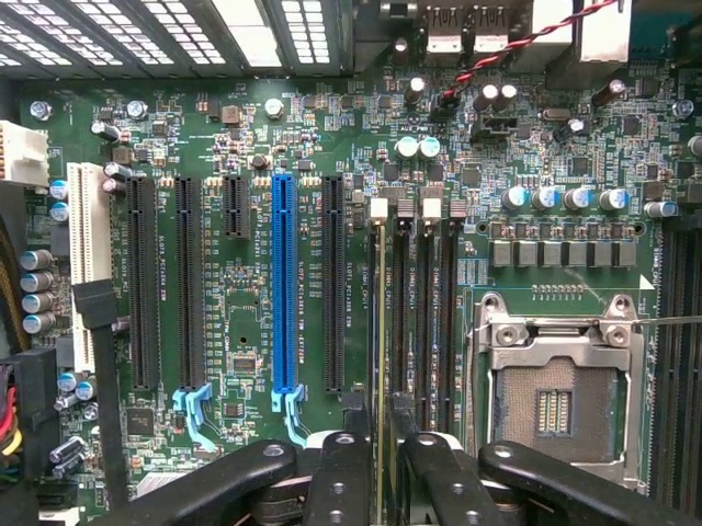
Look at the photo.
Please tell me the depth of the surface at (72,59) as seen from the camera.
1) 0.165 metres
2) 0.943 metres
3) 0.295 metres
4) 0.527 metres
1
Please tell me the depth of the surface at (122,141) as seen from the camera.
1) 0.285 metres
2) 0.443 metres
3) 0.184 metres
3
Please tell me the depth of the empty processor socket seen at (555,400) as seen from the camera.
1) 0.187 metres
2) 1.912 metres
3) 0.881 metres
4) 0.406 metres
1
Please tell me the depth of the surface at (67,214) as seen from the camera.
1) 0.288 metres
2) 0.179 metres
2
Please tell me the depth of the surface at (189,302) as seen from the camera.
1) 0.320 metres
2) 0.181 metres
2
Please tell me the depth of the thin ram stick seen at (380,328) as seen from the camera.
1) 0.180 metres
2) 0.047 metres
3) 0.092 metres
1
